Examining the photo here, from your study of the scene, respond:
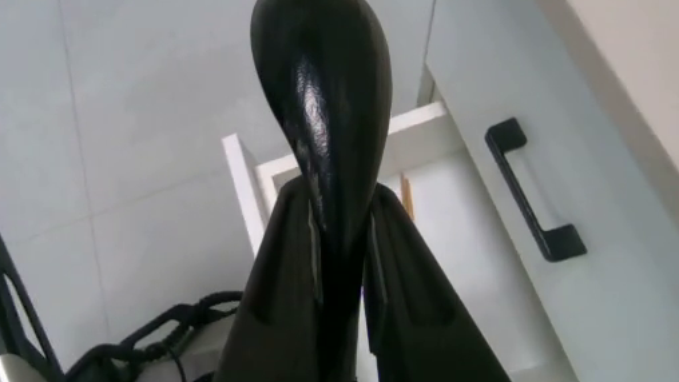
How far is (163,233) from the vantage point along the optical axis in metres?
1.041

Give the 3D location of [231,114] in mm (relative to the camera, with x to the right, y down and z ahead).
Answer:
(-273, -194, 1090)

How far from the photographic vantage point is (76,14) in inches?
49.44

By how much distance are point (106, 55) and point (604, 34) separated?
1.312 m

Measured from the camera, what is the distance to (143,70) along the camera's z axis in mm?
1164

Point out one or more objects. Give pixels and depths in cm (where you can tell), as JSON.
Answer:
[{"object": "black spoon", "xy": [322, 84]}, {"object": "open white drawer", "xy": [475, 253], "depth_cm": 56.7}]

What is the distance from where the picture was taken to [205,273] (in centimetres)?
100.1

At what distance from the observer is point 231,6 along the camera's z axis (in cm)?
117.3

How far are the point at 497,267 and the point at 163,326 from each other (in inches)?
22.98

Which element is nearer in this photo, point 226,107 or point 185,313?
point 185,313

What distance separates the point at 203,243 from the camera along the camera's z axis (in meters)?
1.021

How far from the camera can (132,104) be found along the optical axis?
1142 mm

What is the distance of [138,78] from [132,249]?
1.547ft

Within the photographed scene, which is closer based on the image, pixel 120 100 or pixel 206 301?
pixel 206 301

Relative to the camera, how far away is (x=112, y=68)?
118.0 cm

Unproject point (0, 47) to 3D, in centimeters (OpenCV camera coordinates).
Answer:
(-104.8, -44.6, 126.9)

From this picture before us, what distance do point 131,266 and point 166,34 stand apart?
640 millimetres
